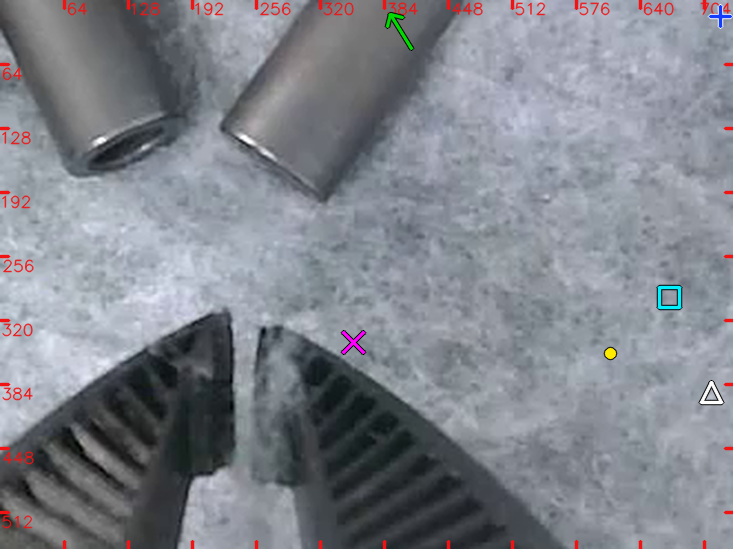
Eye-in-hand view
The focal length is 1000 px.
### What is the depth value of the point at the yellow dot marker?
approximately 14.1 cm

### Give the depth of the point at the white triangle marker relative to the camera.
approximately 14.1 cm

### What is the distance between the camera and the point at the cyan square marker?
approximately 14.1 cm

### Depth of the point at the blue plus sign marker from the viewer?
approximately 14.4 cm

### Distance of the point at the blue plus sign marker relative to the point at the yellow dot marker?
approximately 5.1 cm

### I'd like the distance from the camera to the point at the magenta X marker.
approximately 14.1 cm

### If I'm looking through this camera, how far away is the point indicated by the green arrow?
approximately 13.0 cm

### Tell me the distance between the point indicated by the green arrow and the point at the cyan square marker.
approximately 5.5 cm

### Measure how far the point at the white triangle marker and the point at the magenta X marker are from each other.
approximately 4.9 cm

